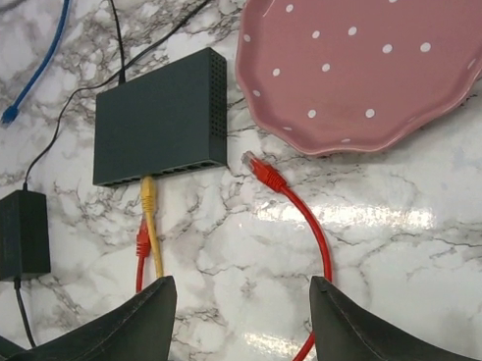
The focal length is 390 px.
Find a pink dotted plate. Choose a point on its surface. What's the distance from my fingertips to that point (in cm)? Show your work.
Where the fingertips would meet: at (241, 287), depth ≈ 14.9 cm
Pink dotted plate: at (340, 75), depth ≈ 27.6 cm
Forward = object depth - fingertip depth = 27.6 - 14.9 = 12.7 cm
Right of the fingertips ≈ 6.6 cm
Down from the fingertips ≈ -13.6 cm
Straight-line distance = sqrt(forward^2 + right^2 + down^2) = sqrt(12.7^2 + 6.6^2 + (-13.6)^2) = 19.7 cm
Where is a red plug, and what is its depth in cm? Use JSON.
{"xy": [261, 170], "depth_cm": 30.4}
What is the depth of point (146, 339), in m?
0.110
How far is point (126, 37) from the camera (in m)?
0.432
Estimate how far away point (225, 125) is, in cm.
33.9
